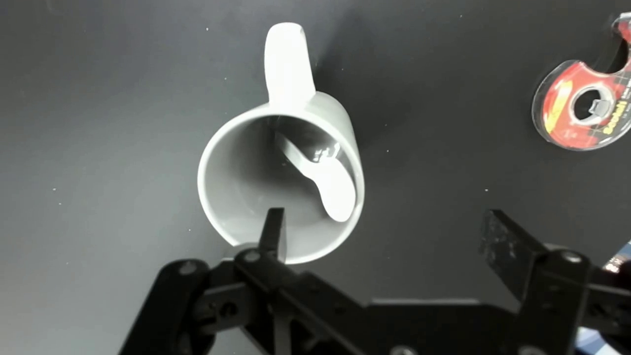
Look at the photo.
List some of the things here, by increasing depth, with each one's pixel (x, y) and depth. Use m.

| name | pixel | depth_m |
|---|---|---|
| white plastic spoon | [335, 185] | 0.189 |
| white mug | [238, 179] | 0.225 |
| red tape dispenser | [578, 107] | 0.257 |

